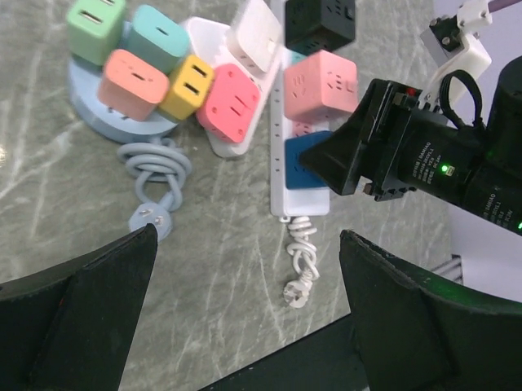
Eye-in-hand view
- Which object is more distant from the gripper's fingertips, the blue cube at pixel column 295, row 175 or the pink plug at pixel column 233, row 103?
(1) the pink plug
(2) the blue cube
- 2
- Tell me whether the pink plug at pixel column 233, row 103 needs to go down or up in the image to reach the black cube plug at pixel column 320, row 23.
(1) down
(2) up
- 2
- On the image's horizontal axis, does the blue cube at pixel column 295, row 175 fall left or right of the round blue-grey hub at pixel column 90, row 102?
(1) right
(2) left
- 1
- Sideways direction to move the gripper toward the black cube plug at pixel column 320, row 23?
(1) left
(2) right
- 2
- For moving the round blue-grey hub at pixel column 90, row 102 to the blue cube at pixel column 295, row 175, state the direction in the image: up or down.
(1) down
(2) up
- 1
